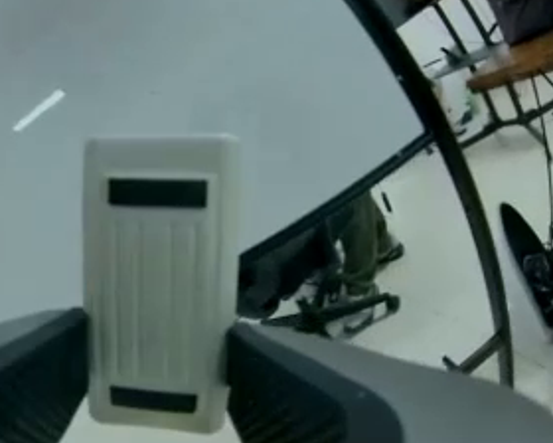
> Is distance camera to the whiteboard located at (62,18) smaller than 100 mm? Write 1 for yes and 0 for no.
0
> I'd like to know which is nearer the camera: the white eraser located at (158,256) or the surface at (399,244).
the white eraser located at (158,256)
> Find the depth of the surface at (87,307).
9.0 cm
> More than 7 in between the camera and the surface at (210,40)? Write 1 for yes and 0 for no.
1
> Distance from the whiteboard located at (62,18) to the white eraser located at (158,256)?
45.7 cm
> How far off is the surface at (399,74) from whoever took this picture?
43.3 cm
